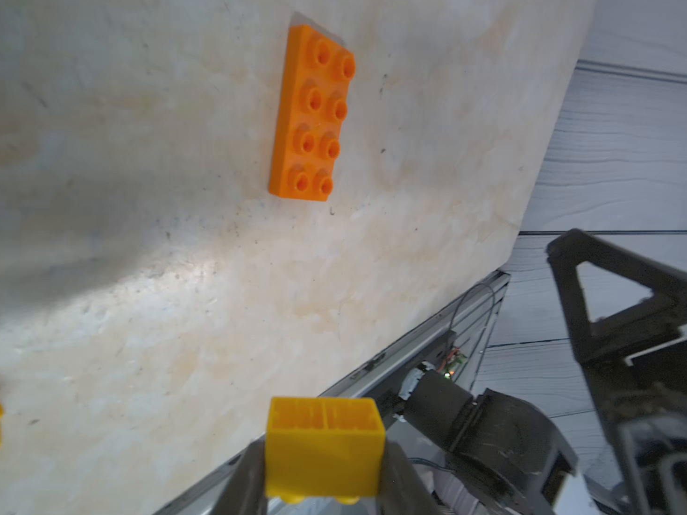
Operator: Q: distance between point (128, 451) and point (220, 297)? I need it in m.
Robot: 0.078
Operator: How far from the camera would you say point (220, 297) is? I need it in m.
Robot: 0.144
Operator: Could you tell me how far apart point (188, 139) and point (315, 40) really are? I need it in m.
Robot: 0.062
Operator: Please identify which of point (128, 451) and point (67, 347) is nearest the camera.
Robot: point (67, 347)
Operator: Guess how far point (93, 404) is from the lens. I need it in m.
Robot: 0.114
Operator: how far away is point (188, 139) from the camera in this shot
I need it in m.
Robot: 0.112
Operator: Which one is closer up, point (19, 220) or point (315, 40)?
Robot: point (19, 220)
